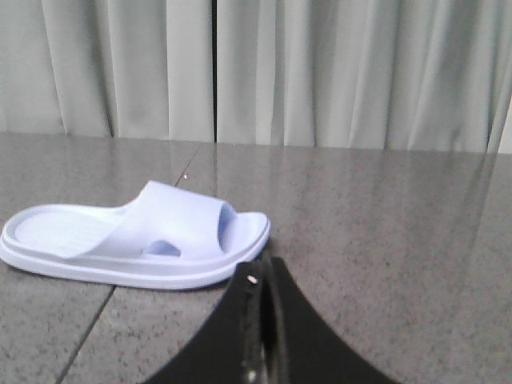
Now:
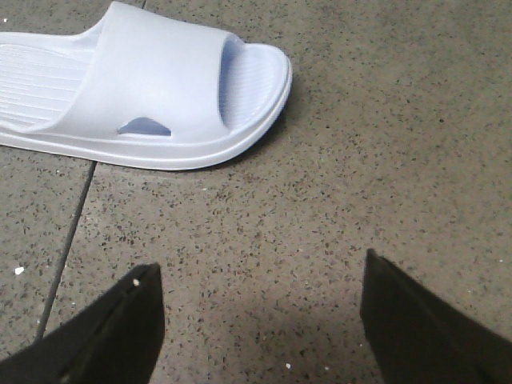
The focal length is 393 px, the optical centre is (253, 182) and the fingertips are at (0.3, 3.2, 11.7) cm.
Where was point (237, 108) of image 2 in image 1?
[231, 243]
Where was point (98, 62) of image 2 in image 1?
[134, 211]
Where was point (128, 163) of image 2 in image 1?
[142, 283]
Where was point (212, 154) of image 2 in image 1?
[210, 272]
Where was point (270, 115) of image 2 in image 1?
[254, 247]
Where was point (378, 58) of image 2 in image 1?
[334, 231]
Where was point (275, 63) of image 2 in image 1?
[258, 220]
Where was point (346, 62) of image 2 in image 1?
[311, 232]
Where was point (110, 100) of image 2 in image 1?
[141, 228]
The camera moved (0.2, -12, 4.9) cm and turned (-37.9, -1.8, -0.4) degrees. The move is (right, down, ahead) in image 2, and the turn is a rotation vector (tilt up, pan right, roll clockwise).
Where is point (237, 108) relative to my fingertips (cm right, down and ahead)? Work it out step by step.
Same point in image 1: (231, 243)
Lens distortion: small
Without the rotation = (231, 243) rotated by (37.9, 1.8, 0.4) degrees = (242, -37)
Shift in y = -37 - 108 = -145 px
Pixels from centre = -37 - 182 = -219 px
Depth = (focal length * move down - pixels from centre * move ahead) / shift = (393 * (-12) - (-219) * 4.9) / (-145) = (-4716 - (-1073.1)) / (-145) = -3642.9 / (-145) = 25.1 cm
Right of the camera = (x - centre x) * depth / focal length = (237 - 253) * 25.1 / 393 = -1.0 cm
Down from the camera = (y - centre y) * depth / focal length = (108 - 182) * 25.1 / 393 = -4.7 cm
From the fingertips = (right, down, depth) - fingertips = (-1.0, -4.7, 25.1) - (0.3, 3.2, 11.7) = (-1.3, -7.9, 13.4) cm
Would closing now pinch that exact spot? no
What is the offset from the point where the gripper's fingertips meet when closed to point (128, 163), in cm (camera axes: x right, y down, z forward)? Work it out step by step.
Same point in image 1: (142, 283)
Lens distortion: small
Without the rotation = (142, 283) rotated by (37.9, 1.8, 0.4) degrees = (150, 11)
Shift in y = 11 - 163 = -152 px
Pixels from centre = 11 - 182 = -171 px
Depth = (focal length * move down - pixels from centre * move ahead) / shift = (393 * (-12) - (-171) * 4.9) / (-152) = (-4716 - (-837.9)) / (-152) = -3878.1 / (-152) = 25.5 cm
Right of the camera = (x - centre x) * depth / focal length = (128 - 253) * 25.5 / 393 = -8.1 cm
Down from the camera = (y - centre y) * depth / focal length = (163 - 182) * 25.5 / 393 = -1.2 cm
From the fingertips = (right, down, depth) - fingertips = (-8.1, -1.2, 25.5) - (0.3, 3.2, 11.7) = (-8.4, -4.4, 13.8) cm
Would closing now pinch that exact spot? no
